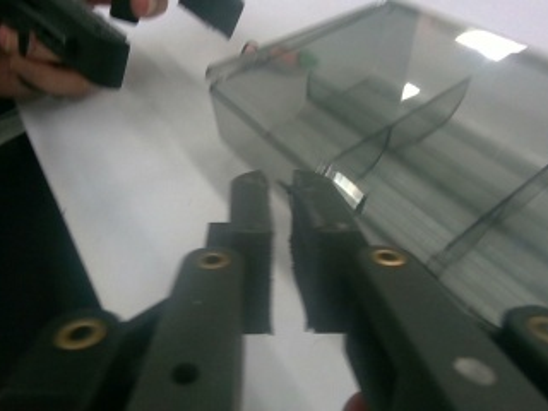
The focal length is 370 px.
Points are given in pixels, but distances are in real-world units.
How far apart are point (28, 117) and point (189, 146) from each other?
0.401ft

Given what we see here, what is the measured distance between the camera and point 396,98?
0.234m

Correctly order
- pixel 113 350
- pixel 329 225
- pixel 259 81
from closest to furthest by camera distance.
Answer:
pixel 113 350 → pixel 329 225 → pixel 259 81

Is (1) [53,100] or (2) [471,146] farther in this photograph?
(1) [53,100]

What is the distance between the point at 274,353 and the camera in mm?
141

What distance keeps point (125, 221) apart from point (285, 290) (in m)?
0.088

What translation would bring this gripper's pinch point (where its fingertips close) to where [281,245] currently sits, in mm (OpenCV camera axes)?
(1, 12, 59)

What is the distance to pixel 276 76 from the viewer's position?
0.630 feet

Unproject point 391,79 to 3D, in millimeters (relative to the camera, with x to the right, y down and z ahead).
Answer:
(75, -81, 243)

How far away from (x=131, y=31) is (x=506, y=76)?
0.280m

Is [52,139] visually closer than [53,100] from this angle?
Yes

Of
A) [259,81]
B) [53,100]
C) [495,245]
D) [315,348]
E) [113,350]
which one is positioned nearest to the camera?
[113,350]

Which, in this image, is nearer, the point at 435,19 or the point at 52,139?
the point at 435,19

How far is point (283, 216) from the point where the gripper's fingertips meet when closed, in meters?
0.068

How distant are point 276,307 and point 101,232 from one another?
95 millimetres

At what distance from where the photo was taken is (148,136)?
22.4cm

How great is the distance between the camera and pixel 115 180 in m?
0.201

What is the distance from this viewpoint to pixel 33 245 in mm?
245

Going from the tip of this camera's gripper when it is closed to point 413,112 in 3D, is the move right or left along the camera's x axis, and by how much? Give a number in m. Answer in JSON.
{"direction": "right", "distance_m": 0.067}

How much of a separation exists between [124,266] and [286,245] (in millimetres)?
75

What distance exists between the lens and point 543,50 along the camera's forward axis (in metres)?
0.260

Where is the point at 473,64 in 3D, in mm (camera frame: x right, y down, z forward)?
(101, -72, 194)

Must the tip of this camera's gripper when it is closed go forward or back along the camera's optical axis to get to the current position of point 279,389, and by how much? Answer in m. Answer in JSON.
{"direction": "forward", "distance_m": 0.020}

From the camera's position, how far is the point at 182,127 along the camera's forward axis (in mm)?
227

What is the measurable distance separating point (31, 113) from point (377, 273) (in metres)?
0.267

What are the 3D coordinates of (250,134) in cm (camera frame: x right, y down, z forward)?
(-1.0, -3.1, 16.2)

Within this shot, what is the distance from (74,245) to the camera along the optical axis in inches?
6.99
